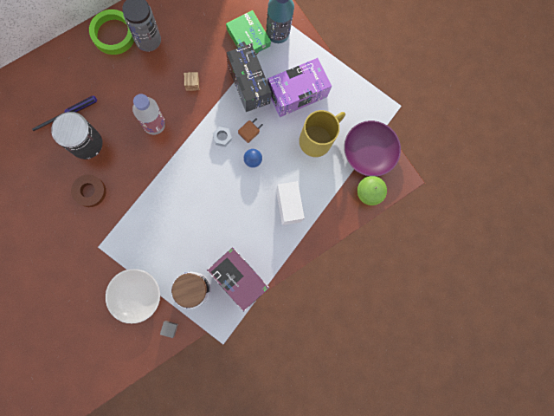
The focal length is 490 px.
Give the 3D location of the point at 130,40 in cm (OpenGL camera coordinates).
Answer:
(-33.7, 38.5, -113.7)

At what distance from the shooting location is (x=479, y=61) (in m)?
2.240

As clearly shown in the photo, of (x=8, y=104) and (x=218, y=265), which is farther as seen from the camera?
(x=8, y=104)

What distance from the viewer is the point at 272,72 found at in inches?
45.99

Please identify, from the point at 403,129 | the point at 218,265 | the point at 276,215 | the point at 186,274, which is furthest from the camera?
the point at 403,129

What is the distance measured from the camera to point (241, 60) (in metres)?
1.092

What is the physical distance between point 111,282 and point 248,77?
53.2cm

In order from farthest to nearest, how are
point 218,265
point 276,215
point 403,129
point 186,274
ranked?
point 403,129 → point 276,215 → point 186,274 → point 218,265

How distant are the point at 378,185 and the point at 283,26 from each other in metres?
0.411

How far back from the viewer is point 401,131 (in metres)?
2.167

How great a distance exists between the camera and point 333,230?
1.120 metres

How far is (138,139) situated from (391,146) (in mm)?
580

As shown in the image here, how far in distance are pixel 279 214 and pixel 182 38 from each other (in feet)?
1.560

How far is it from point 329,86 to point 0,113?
0.742 meters

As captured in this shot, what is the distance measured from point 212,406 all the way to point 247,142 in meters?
1.250

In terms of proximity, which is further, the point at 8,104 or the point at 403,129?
the point at 403,129

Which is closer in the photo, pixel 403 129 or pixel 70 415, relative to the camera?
pixel 70 415

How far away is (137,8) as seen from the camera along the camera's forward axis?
102.6 cm

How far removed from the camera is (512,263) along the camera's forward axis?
6.917 ft

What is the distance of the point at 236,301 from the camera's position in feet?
2.999

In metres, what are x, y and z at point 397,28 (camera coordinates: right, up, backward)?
(0.547, 0.813, -2.240)

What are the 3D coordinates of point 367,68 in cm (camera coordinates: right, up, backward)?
(40.3, 62.2, -220.2)

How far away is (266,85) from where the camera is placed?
1.087m
